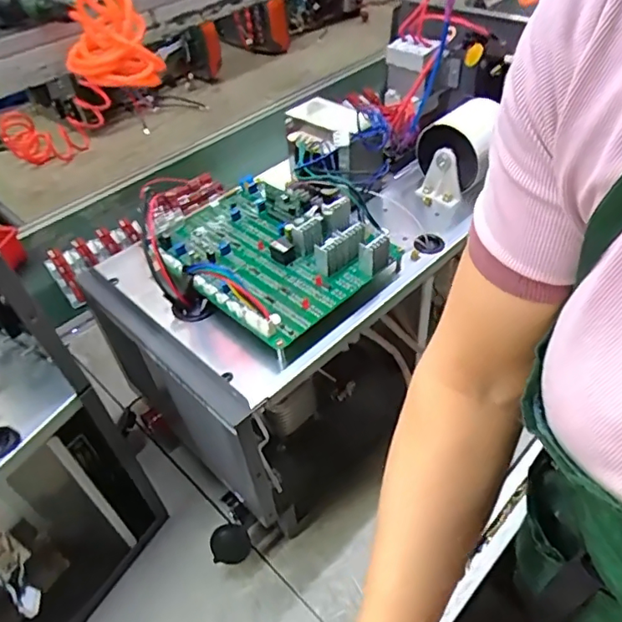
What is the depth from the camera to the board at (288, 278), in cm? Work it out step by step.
Edge pixels: (209, 302), (347, 194)
Actual span parallel to the image plane ~ 16.9 cm
Span in the image = sqrt((347 - 209)**2 + (302 - 194)**2) = 175 px
Focal length ~ 530 px
Depth = focal length * actual span / span in the image = 530 * 16.9 / 175 = 51.2 cm
